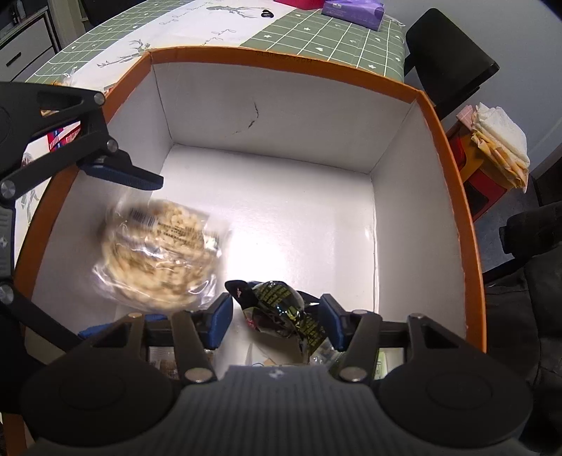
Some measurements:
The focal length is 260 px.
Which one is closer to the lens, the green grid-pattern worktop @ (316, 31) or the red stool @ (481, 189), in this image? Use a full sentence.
Weighing the green grid-pattern worktop @ (316, 31) against the red stool @ (481, 189) for camera distance, the nearer is the green grid-pattern worktop.
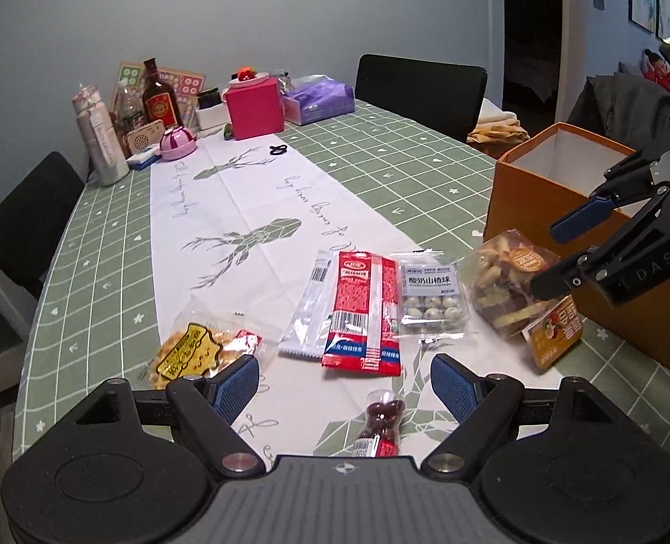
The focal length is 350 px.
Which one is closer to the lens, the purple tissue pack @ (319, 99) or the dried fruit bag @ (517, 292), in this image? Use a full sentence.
Weighing the purple tissue pack @ (319, 99) against the dried fruit bag @ (517, 292) for camera distance, the nearer is the dried fruit bag.
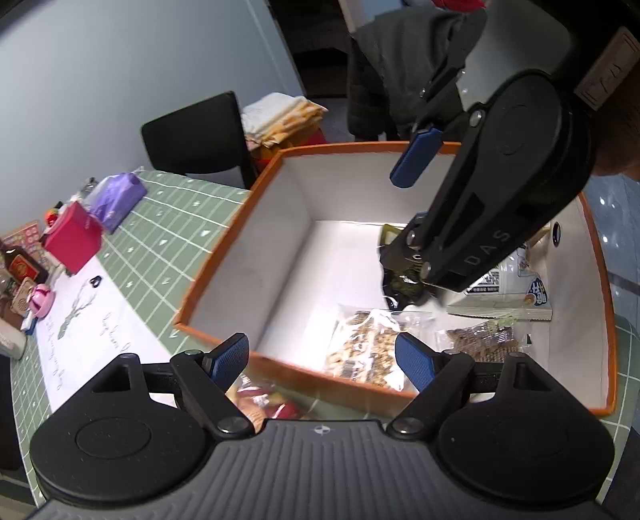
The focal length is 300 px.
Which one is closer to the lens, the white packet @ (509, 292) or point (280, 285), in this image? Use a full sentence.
Weighing the white packet @ (509, 292) against point (280, 285) for camera distance, the nearer is the white packet @ (509, 292).
